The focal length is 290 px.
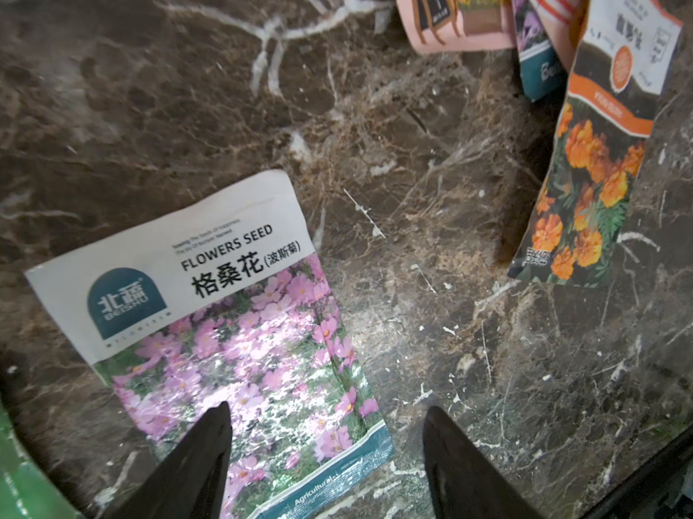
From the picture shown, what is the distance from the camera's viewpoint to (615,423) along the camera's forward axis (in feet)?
0.88

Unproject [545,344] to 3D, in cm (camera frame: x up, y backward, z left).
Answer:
(-5.8, -22.3, -14.3)

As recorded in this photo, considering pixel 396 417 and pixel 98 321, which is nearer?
pixel 98 321

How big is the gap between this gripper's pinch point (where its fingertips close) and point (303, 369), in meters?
0.06

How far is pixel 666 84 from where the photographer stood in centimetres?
23.4

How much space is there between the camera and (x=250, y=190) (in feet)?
0.44

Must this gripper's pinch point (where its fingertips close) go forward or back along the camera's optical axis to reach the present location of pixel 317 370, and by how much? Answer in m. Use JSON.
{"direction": "forward", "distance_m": 0.061}

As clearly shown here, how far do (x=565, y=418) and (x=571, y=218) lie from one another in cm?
14.9

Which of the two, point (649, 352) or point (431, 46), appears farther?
point (649, 352)

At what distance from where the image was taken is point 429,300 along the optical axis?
0.18 m

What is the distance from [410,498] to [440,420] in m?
0.15

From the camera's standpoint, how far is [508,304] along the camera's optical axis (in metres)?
0.20

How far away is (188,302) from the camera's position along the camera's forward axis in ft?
0.42

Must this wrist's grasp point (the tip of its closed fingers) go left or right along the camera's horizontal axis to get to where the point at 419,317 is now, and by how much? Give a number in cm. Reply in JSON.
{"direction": "right", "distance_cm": 5.1}

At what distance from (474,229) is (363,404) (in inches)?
4.70

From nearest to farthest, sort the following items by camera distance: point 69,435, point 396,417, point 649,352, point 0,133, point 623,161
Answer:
point 0,133 → point 69,435 → point 396,417 → point 623,161 → point 649,352

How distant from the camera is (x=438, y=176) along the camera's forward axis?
0.563 ft

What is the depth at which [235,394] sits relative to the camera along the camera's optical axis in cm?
14.0

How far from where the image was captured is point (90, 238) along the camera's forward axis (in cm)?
11.5

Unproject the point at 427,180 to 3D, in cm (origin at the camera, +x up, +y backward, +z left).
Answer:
(4.2, -16.9, -4.5)

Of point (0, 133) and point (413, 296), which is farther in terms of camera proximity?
point (413, 296)

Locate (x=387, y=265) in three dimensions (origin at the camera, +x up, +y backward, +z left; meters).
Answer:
(-0.003, -0.167, -0.023)

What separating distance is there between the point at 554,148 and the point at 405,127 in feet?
0.29

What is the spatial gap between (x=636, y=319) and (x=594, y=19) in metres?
0.21

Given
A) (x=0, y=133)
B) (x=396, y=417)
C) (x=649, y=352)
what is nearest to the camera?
(x=0, y=133)

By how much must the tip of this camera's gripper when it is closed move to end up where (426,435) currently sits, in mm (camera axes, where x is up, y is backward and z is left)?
(-2, -1, -33)

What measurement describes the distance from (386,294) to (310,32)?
0.428 feet
